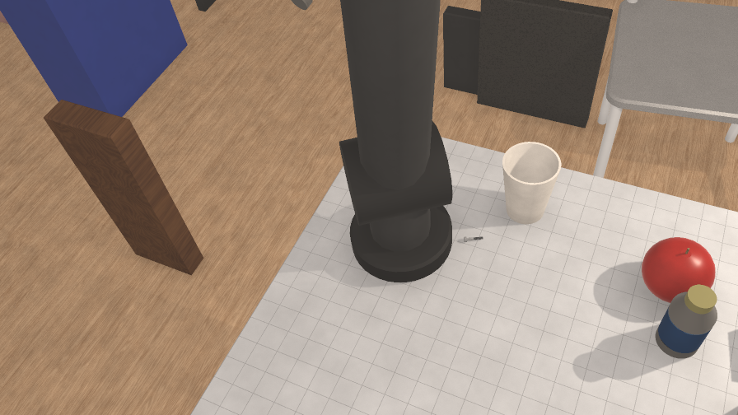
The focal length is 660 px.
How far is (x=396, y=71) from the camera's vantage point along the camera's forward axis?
56.9 centimetres

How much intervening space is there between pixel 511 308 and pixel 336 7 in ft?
6.78

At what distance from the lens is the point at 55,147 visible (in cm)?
233.1

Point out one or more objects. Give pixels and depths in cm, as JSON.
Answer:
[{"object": "cup", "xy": [529, 170], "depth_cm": 93.0}, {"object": "bottle", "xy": [687, 322], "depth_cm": 73.9}]

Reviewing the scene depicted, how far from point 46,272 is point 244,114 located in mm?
822

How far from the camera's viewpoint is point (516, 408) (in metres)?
0.78

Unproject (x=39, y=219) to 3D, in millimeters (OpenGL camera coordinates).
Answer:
(-1065, -39, -2131)

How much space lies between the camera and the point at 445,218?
3.002ft

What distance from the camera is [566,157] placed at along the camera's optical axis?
206.9 cm

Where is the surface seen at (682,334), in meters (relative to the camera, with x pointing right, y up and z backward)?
(0.358, -0.145, -0.755)

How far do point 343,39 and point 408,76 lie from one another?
6.687 feet

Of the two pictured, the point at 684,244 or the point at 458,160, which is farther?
the point at 458,160

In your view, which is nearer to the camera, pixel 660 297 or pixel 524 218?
pixel 660 297

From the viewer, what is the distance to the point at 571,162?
2055 mm

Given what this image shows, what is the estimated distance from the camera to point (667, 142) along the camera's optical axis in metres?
2.06

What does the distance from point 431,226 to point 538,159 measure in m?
0.17

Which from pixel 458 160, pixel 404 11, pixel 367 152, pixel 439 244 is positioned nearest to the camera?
pixel 404 11

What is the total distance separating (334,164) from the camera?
2150mm
